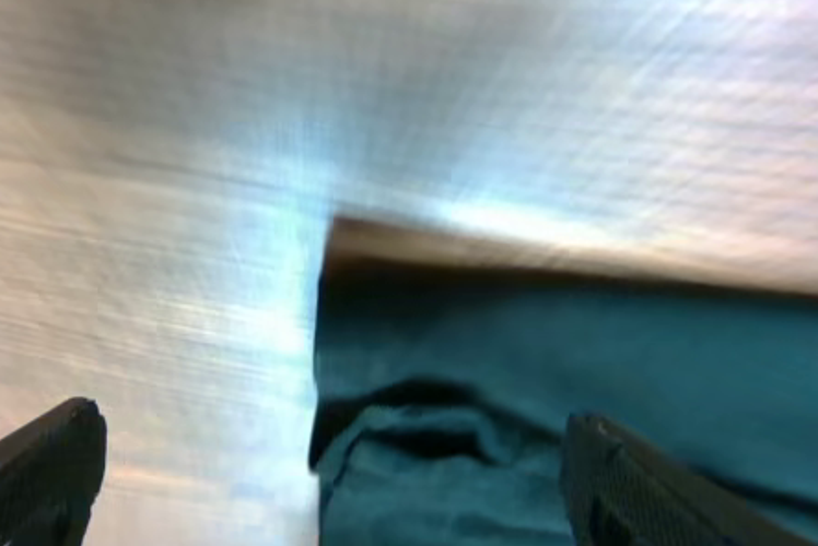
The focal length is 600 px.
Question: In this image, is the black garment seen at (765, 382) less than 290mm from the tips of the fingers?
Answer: yep

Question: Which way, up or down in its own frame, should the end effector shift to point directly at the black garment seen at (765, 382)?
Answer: down

